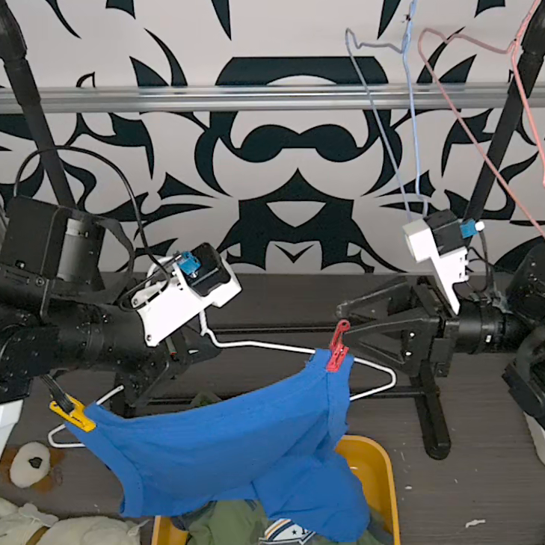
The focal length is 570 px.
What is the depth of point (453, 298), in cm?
53.2
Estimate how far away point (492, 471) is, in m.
0.951
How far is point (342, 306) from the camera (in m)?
0.585
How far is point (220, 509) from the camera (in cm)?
81.5
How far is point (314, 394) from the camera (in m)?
0.603
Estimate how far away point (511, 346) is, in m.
0.556
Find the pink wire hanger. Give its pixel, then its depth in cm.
(514, 195), 115.3 cm
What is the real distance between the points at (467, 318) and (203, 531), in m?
0.486
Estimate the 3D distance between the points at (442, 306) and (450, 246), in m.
0.059
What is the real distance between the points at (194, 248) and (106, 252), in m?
0.069
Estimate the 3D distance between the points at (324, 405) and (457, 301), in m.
0.179
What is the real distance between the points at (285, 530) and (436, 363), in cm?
36.8
